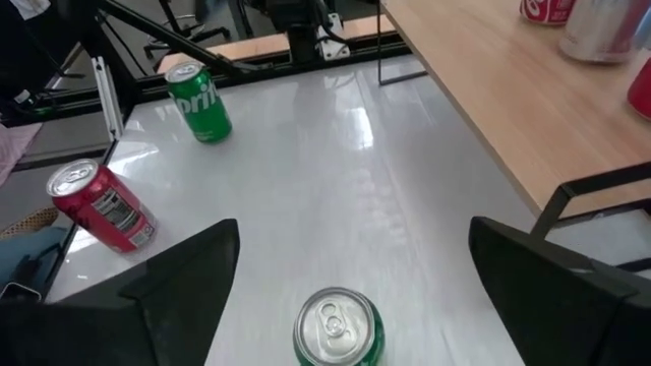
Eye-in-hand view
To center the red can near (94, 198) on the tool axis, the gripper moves 265 millimetres to the left and 87 millimetres down.
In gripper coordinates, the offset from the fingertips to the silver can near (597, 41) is 241 millimetres to the right, 73 millimetres up and 232 millimetres forward.
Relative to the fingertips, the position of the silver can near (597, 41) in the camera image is higher.
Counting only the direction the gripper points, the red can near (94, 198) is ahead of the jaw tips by 236 millimetres.
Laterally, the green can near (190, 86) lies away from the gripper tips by 205 millimetres to the left.
